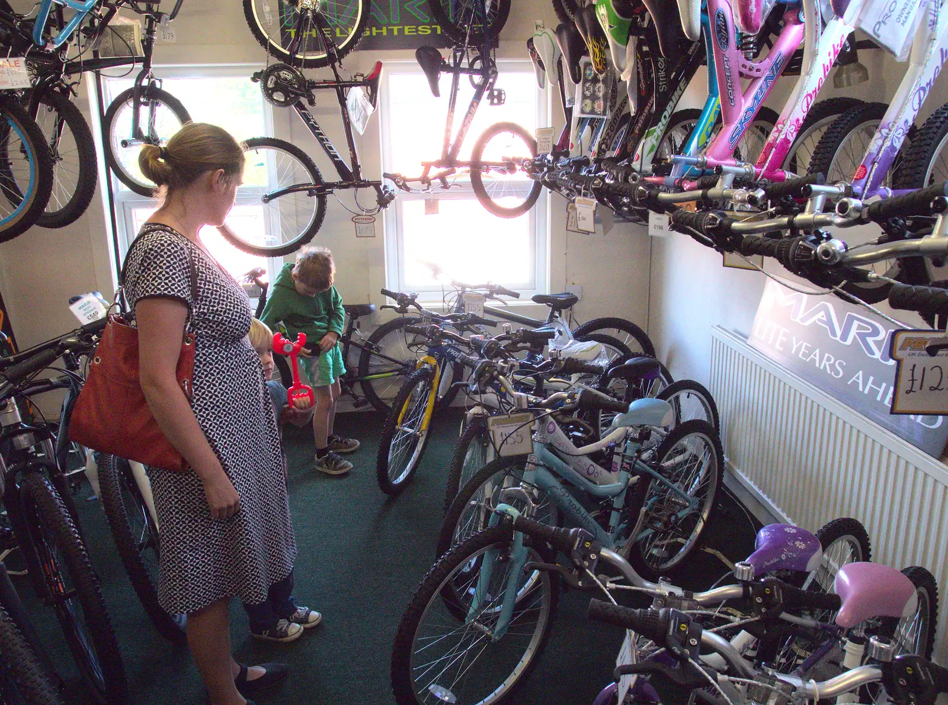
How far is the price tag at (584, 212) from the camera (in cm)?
258.8
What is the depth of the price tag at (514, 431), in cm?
179.4
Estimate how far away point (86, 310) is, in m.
2.45
